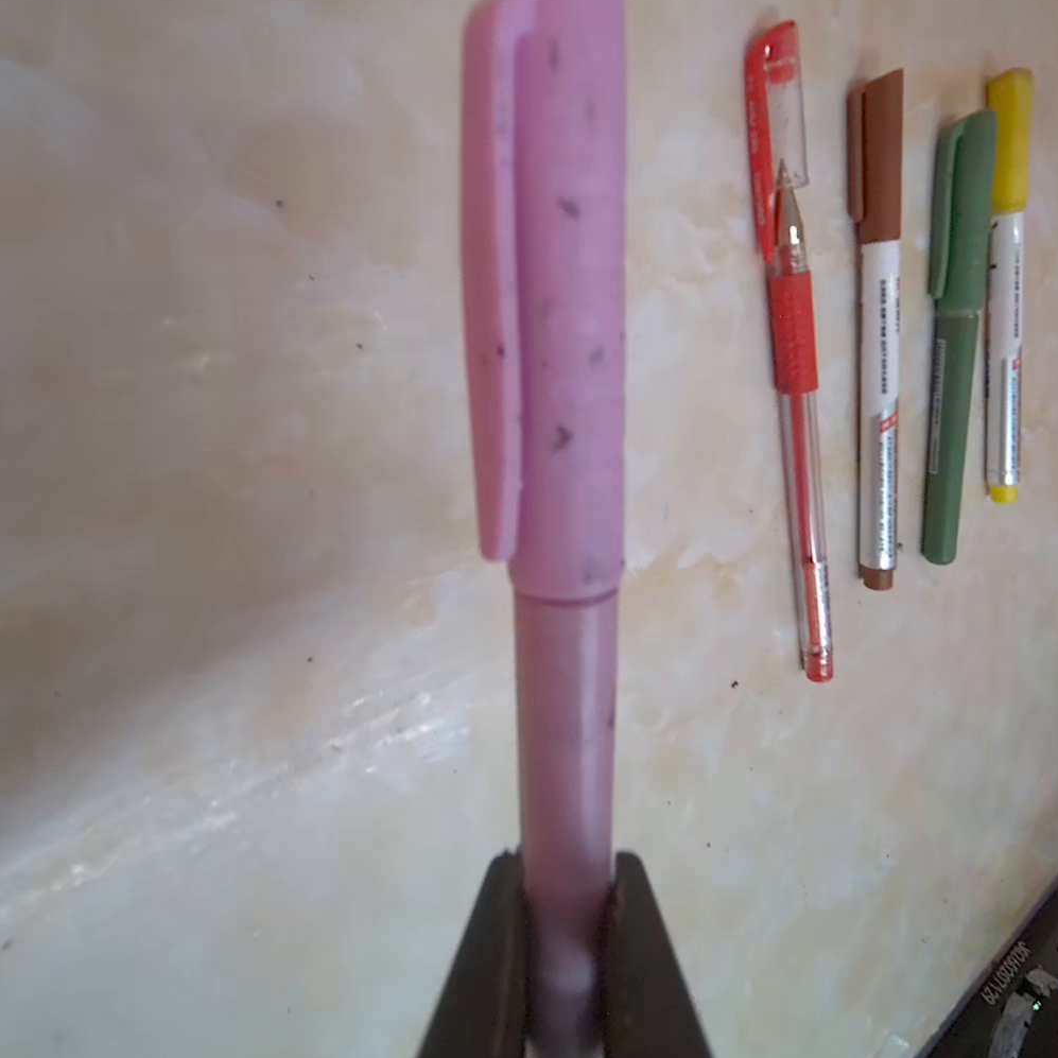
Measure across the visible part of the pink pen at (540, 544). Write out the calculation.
Real size ≈ 1.5 cm
Edges: (481, 544), (623, 544)
Size in pixels = 623 − 481 = 142 px
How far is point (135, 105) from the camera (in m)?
0.103
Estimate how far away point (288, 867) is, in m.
0.132
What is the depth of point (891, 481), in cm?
21.9
